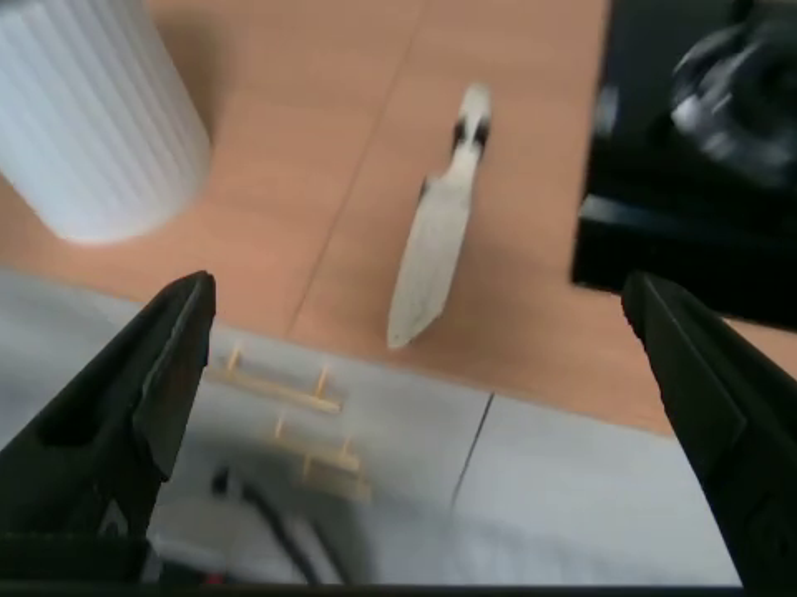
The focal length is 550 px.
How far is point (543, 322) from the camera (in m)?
0.40
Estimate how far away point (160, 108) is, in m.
0.40
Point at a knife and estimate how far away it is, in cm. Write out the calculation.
Pixel: (442, 232)
Edge pixels: (416, 211), (467, 224)
Size in pixels = √((467 - 416)² + (224 - 211)²) = 53 px
True size ≈ 4.4 cm
Distance = focal length × true size / size in pixels = 550 × 4.4 / 53 = 45.7 cm
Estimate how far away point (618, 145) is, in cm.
48.2
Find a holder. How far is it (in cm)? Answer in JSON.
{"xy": [53, 100], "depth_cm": 32.6}
